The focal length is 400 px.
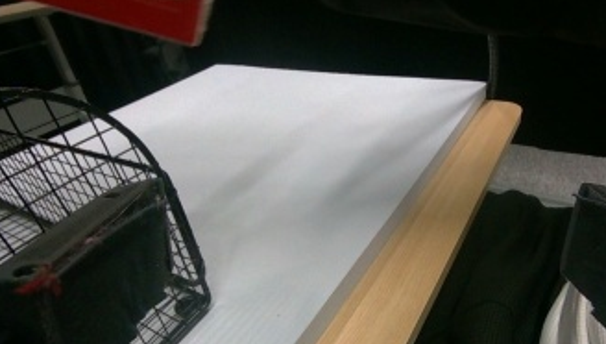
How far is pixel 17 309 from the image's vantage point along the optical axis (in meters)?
0.06

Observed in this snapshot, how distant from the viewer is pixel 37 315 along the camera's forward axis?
0.06m

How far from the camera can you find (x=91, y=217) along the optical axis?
73 mm

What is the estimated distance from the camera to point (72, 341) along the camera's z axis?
0.202 feet

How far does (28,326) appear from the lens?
2.25 inches

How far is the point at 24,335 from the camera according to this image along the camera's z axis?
0.189 ft

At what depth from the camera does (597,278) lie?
77 millimetres

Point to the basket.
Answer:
[56,189]

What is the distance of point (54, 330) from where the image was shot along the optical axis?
5.8cm
